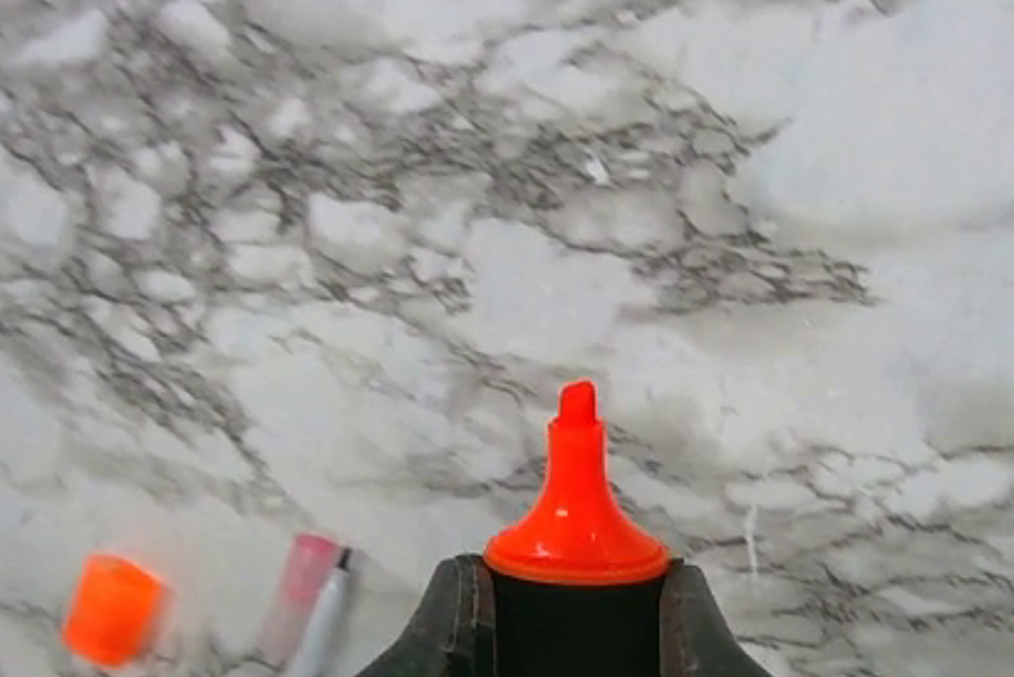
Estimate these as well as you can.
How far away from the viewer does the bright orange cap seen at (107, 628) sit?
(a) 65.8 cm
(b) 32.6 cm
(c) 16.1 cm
(b)
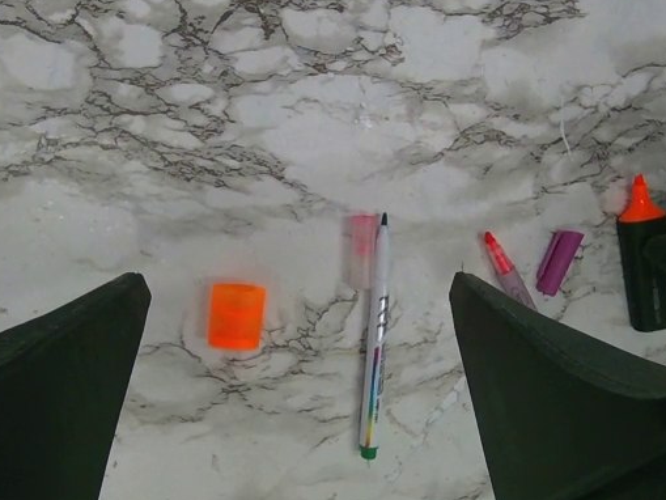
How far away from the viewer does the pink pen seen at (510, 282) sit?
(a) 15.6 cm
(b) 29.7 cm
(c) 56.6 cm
(b)
